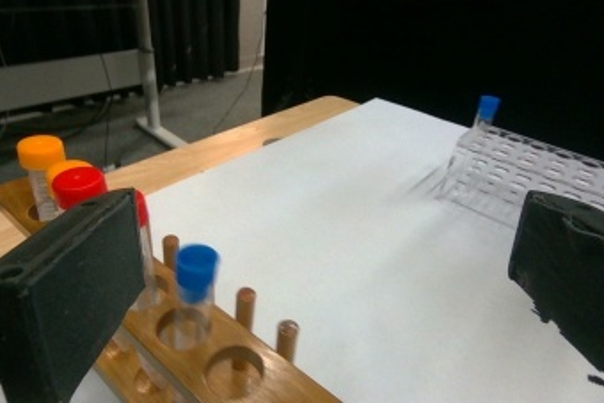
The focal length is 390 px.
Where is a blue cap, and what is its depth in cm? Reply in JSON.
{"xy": [196, 256], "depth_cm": 15.1}
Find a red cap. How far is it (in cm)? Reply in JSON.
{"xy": [79, 185], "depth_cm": 16.2}
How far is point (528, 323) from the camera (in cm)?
28.9
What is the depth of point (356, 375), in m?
0.24
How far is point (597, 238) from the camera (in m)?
0.07
